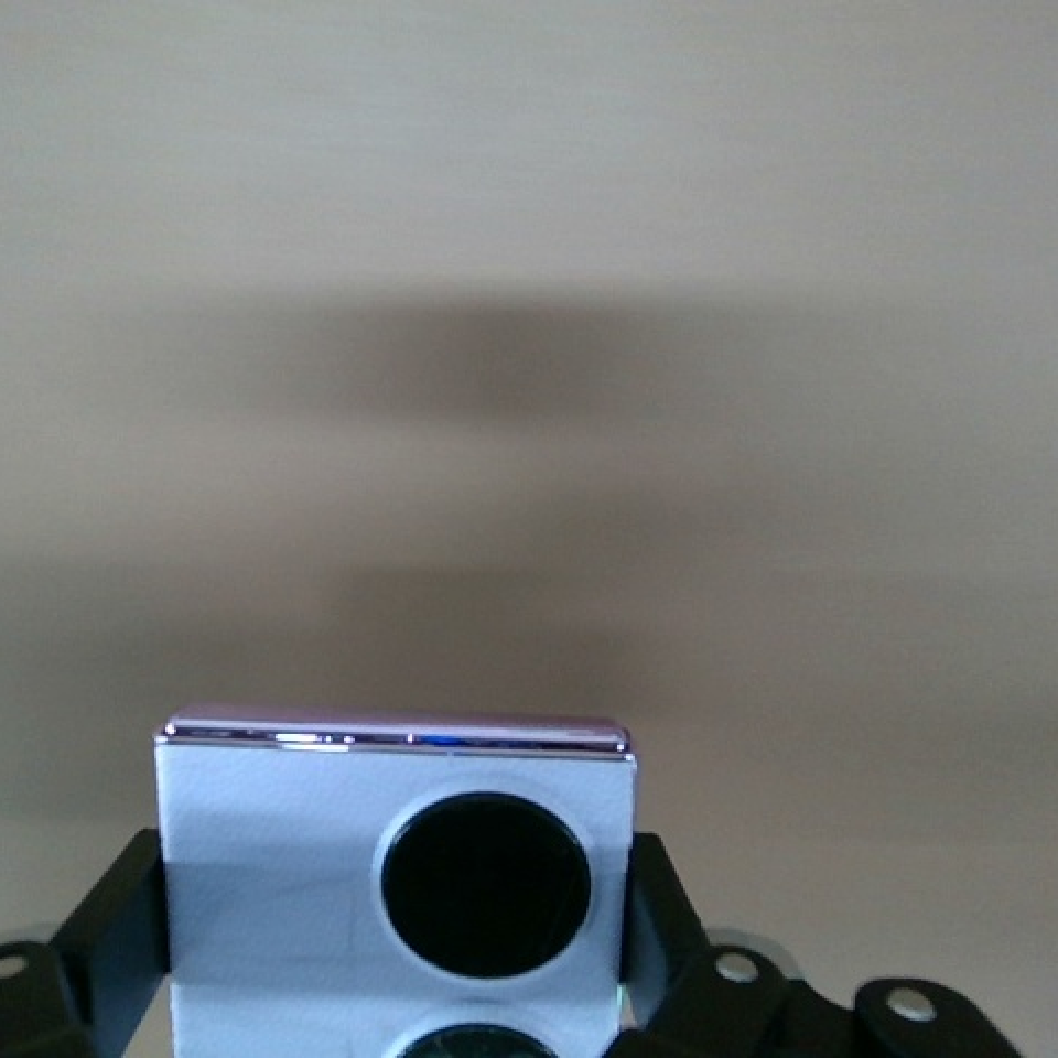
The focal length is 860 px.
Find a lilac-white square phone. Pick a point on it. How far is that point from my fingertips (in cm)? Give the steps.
Where the fingertips would meet: at (398, 861), depth ≈ 16.4 cm
Lilac-white square phone: at (395, 849), depth ≈ 13.2 cm
Forward = object depth - fingertip depth = 13.2 - 16.4 = -3.2 cm
Right of the fingertips ≈ 0.2 cm
Down from the fingertips ≈ -1.4 cm
Straight-line distance = sqrt(forward^2 + right^2 + down^2) = sqrt((-3.2)^2 + 0.2^2 + (-1.4)^2) = 3.5 cm
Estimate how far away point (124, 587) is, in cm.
24.8
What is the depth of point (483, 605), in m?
0.25
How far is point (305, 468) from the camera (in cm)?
23.4
